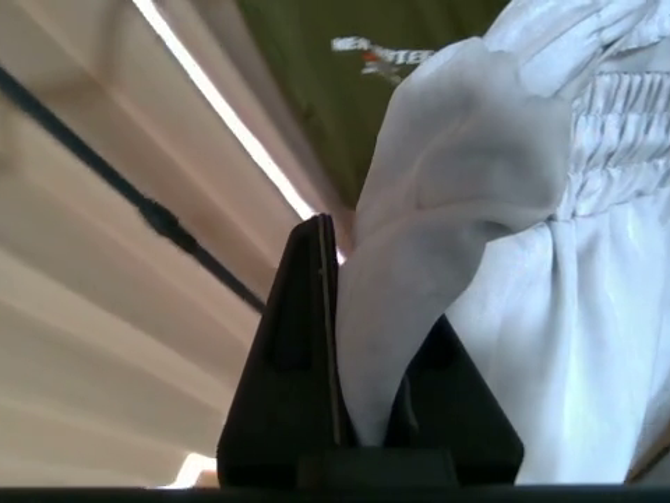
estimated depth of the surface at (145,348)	936 millimetres
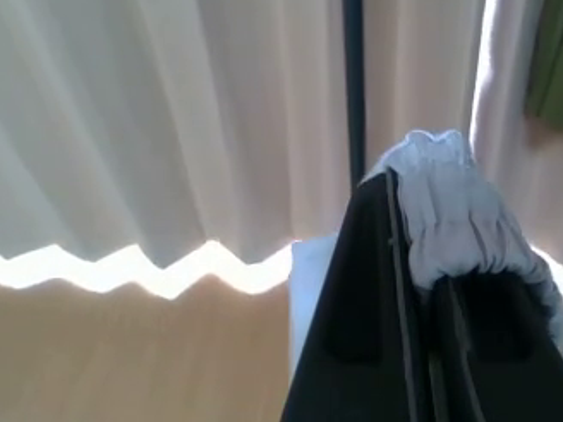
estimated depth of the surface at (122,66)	905 millimetres
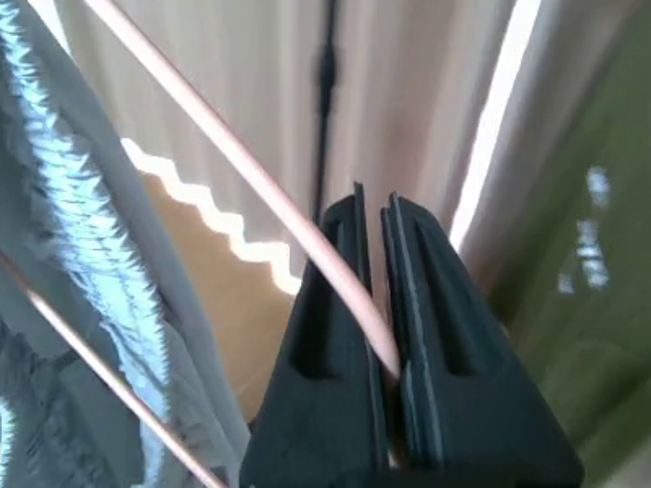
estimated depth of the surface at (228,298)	1367 millimetres
